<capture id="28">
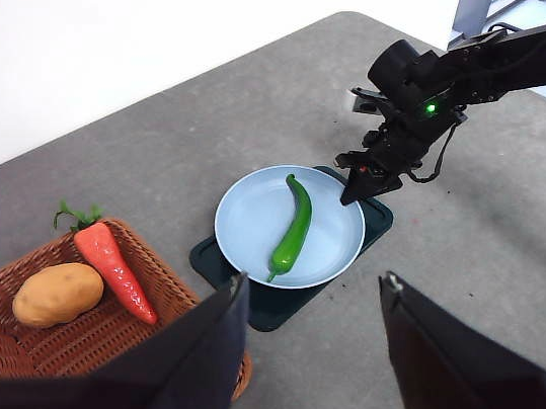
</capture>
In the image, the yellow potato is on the left.
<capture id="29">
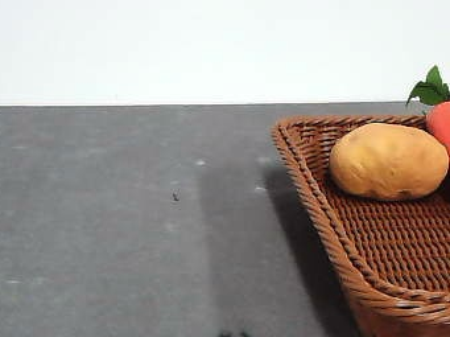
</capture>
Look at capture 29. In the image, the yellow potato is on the right.
